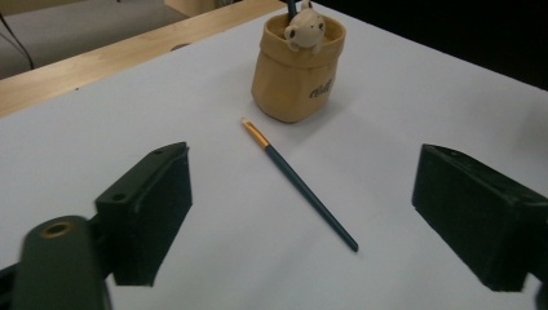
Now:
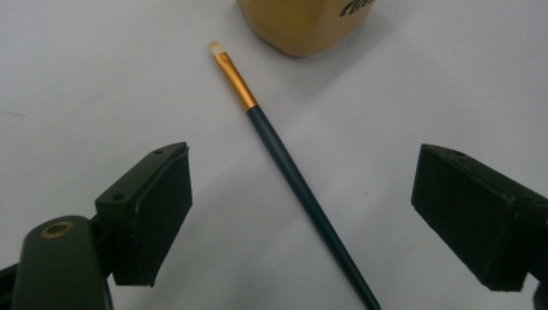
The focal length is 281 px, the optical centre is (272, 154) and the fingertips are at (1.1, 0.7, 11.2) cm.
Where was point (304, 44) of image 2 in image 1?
[292, 113]
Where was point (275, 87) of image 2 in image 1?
[279, 137]
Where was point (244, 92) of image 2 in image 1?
[262, 138]
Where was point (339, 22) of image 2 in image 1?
[310, 101]
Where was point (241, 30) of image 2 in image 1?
[257, 113]
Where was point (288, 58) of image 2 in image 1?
[285, 124]
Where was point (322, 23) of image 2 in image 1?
[301, 101]
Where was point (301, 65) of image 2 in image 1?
[293, 127]
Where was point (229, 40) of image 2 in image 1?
[250, 117]
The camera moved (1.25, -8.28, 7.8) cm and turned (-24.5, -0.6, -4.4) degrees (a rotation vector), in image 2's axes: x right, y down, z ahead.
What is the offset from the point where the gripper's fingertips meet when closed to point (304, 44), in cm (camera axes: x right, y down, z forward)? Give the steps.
Match in image 1: (292, 113)
Lens distortion: small
Corrected for the turn = (292, 113) rotated by (24.5, 0.6, 4.4) degrees = (308, -25)
Shift in y = -25 - 44 = -69 px
Pixels from centre = -25 - 154 = -179 px
Depth = (focal length · move down - pixels from centre · move ahead) / shift = (281 · (-8.28) - (-179) · 7.8) / (-69) = (-2326.68 - (-1396.2)) / (-69) = -930.48 / (-69) = 13.5 cm
Right of the camera = (x - centre x) · depth / focal length = (304 - 272) · 13.5 / 281 = 1.5 cm
Down from the camera = (y - centre y) · depth / focal length = (44 - 154) · 13.5 / 281 = -5.3 cm
From the fingertips = (right, down, depth) - fingertips = (1.5, -5.3, 13.5) - (1.1, 0.7, 11.2) = (0.4, -6.0, 2.3) cm
Is that point where the fingertips would close? no
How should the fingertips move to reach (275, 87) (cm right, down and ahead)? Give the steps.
Match in image 1: (279, 137)
Lens distortion: small
Corrected for the turn = (279, 137) rotated by (24.5, 0.6, 4.4) degrees = (290, 6)
Shift in y = 6 - 87 = -81 px
Pixels from centre = 6 - 154 = -148 px
Depth = (focal length · move down - pixels from centre · move ahead) / shift = (281 · (-8.28) - (-148) · 7.8) / (-81) = (-2326.68 - (-1154.4)) / (-81) = -1172.28 / (-81) = 14.5 cm
Right of the camera = (x - centre x) · depth / focal length = (275 - 272) · 14.5 / 281 = 0.2 cm
Down from the camera = (y - centre y) · depth / focal length = (87 - 154) · 14.5 / 281 = -3.5 cm
From the fingertips = (right, down, depth) - fingertips = (0.2, -3.5, 14.5) - (1.1, 0.7, 11.2) = (-0.9, -4.2, 3.3) cm
Is that point where the fingertips would close? no
